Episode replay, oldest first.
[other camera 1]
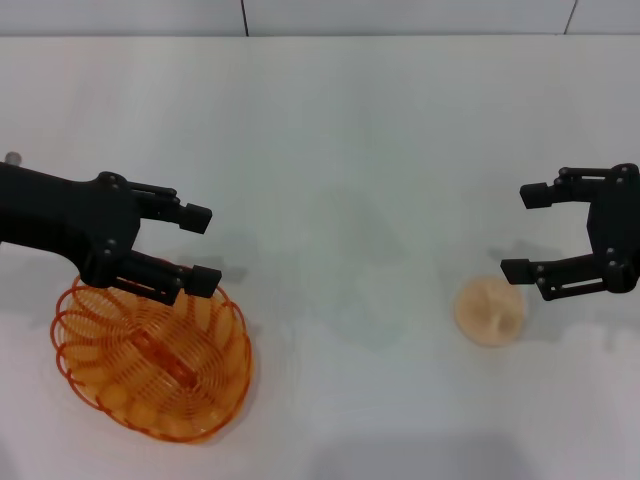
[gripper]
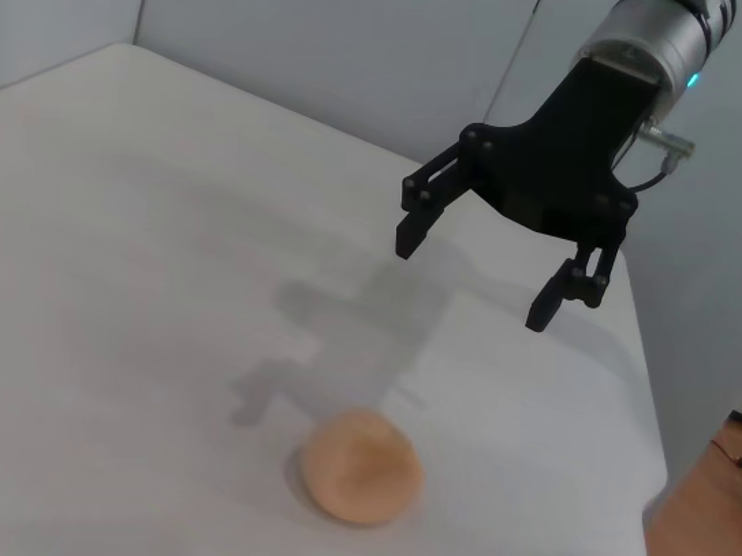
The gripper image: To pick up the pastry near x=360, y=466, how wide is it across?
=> 0.070 m
